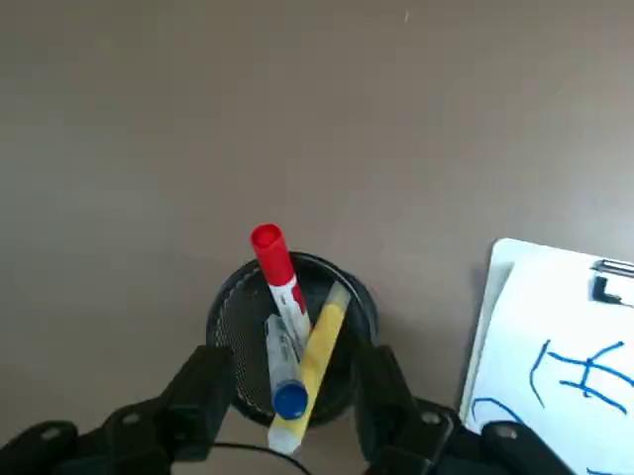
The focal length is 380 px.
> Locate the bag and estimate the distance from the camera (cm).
I can't spot any bag.
> When you look at this picture and think about how far things are from the camera, which would you say is nearer, pixel (287,77) or the blue pen?
the blue pen
> What depth would a depth sensor at the camera report for pixel (40,353)? Answer in cm.
roughly 33.4 centimeters
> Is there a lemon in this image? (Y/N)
N
> At which pixel can you see a red-capped pen, and how far away, in cm?
(269,252), 17.2 centimeters
> Depth reading at pixel (471,257)? Answer in cm.
roughly 27.2 centimeters
